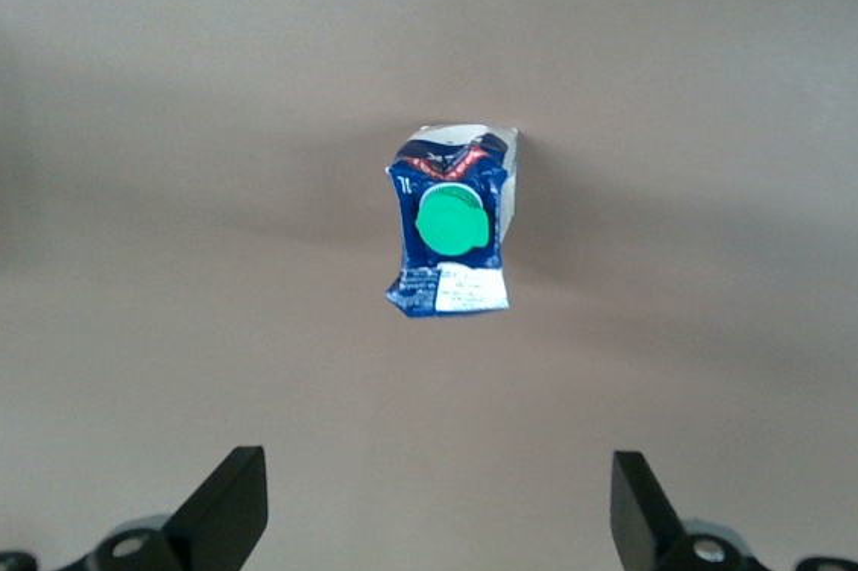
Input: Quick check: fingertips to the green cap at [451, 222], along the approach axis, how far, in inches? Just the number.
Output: 4.8
